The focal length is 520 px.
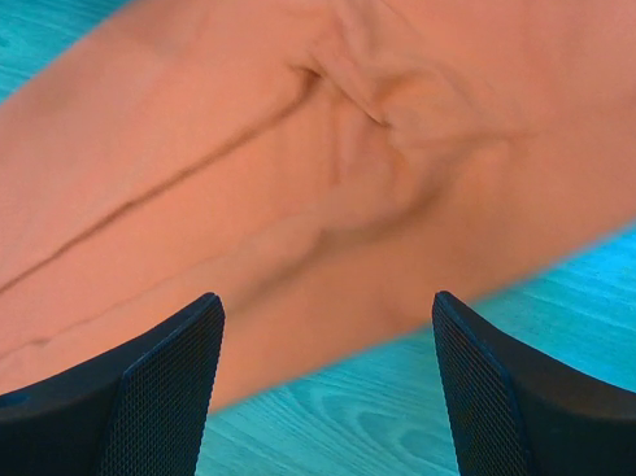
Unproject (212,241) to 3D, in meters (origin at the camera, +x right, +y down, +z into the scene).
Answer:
(-0.056, 0.002, 0.279)

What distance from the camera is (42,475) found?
2.57 inches

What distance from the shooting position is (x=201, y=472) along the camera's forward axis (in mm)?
295

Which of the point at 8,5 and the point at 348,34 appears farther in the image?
the point at 8,5

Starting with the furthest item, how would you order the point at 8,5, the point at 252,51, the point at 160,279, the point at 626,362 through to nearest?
1. the point at 8,5
2. the point at 160,279
3. the point at 252,51
4. the point at 626,362

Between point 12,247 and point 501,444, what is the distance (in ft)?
1.069

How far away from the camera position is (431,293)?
24.2 cm

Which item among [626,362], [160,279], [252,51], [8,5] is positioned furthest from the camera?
[8,5]

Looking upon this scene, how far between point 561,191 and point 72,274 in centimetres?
27.2

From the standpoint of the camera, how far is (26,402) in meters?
0.076

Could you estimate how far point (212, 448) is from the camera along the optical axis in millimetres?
292

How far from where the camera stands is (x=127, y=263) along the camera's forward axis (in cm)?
29.8

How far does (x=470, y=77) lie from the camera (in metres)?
0.229

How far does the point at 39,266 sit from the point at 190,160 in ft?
0.410

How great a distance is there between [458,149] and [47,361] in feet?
0.866

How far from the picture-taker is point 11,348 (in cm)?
32.7

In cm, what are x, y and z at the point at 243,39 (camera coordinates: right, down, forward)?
(-3.8, -10.2, 26.5)

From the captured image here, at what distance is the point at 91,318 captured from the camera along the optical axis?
0.308 meters

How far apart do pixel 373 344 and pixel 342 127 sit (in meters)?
0.109

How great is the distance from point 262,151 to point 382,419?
150 millimetres

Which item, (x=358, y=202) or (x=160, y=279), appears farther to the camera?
(x=160, y=279)

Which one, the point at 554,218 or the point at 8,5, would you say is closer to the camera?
the point at 554,218

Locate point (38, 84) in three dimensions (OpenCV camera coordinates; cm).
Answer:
(-16.8, -9.2, 31.5)
